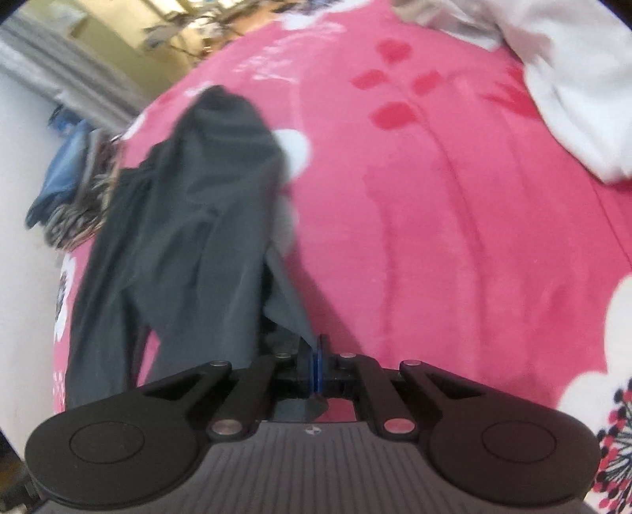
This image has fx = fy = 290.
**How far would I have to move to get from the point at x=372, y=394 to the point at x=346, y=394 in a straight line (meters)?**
The direct distance between the point at x=372, y=394 and the point at x=346, y=394 works out to 0.024 m.

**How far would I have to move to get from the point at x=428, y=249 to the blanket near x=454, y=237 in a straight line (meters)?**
The direct distance between the point at x=428, y=249 and the blanket near x=454, y=237 works out to 0.022 m.

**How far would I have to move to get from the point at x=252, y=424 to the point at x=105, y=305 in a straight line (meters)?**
The direct distance between the point at x=252, y=424 and the point at x=105, y=305 works out to 0.448 m.

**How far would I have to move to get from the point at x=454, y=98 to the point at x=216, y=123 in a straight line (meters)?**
The direct distance between the point at x=454, y=98 and the point at x=216, y=123 works out to 0.301 m.

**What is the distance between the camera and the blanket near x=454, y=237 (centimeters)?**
The blanket near x=454, y=237 lies at roughly 20.1 cm from the camera.

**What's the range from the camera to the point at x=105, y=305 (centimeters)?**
The distance between the lens and the point at x=105, y=305 is 37.5 cm.

